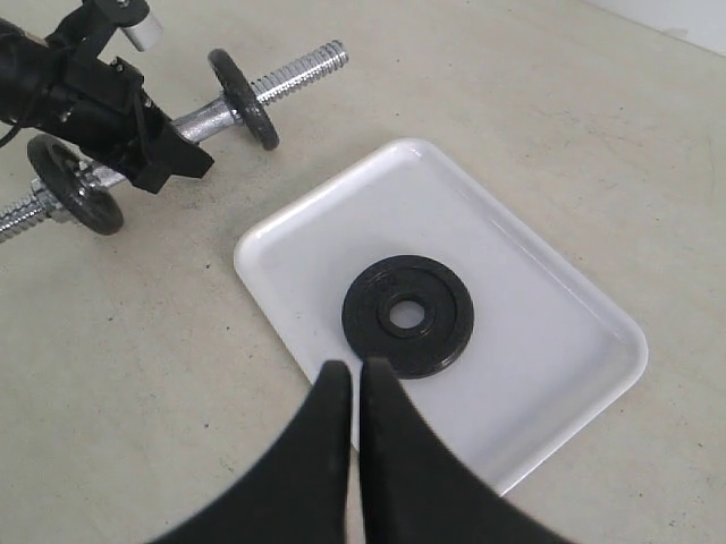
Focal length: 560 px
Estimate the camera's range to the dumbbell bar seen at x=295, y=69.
about 448 mm

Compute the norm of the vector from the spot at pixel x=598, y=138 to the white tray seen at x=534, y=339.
about 197 mm

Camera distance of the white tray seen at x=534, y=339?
about 382 mm

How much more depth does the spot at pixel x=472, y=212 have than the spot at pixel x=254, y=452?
about 82 mm

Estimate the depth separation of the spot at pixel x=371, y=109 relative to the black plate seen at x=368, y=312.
about 127 mm

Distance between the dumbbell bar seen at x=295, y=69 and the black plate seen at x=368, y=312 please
about 204 mm

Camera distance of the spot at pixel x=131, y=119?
about 380 mm

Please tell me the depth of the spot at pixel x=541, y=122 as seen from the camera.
about 490 mm

